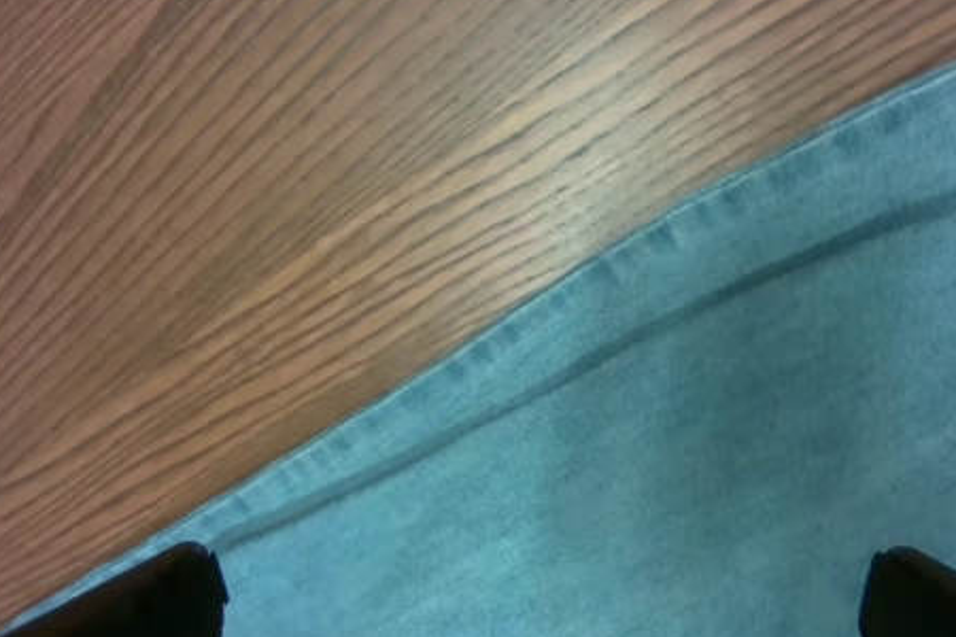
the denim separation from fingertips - 0.205 m
